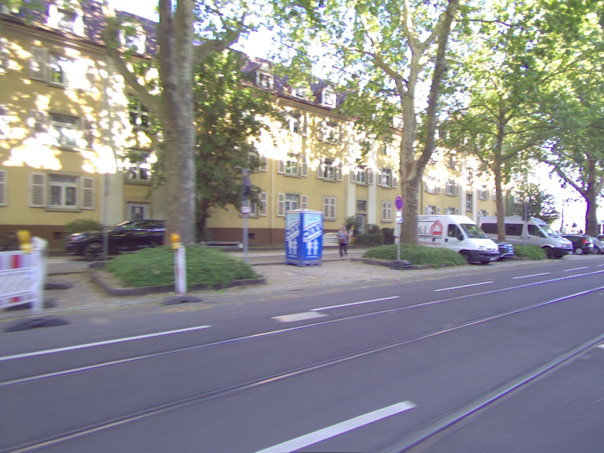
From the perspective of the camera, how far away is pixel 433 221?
1883 centimetres

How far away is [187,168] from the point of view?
10.8 metres

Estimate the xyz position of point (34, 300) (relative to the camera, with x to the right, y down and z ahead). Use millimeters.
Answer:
(-5130, 1376, 7517)

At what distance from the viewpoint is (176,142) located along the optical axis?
1058cm

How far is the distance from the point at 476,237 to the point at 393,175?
17.2m

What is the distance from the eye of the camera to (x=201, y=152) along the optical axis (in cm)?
2161

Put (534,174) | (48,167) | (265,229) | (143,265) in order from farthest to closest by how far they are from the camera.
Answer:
1. (534,174)
2. (265,229)
3. (48,167)
4. (143,265)

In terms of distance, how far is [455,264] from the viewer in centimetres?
1610

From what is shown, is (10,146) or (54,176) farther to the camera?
(54,176)

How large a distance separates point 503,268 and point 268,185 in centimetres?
1611

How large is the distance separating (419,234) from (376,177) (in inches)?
544

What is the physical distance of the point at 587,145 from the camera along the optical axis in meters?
25.7

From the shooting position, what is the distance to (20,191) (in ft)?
60.4

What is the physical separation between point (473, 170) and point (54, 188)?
39200 mm

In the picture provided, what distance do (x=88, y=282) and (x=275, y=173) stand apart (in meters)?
17.5

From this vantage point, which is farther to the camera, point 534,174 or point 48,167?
point 534,174

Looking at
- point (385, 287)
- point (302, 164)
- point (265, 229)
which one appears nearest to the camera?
point (385, 287)

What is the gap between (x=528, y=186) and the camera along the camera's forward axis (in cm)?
4448

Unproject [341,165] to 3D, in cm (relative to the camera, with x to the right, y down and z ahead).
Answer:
(328, -474, 3008)

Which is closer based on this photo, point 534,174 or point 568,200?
point 568,200

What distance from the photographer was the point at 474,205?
138 ft

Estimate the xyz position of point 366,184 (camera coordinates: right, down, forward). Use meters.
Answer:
(5.61, -3.50, 31.70)

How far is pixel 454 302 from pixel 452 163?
116ft
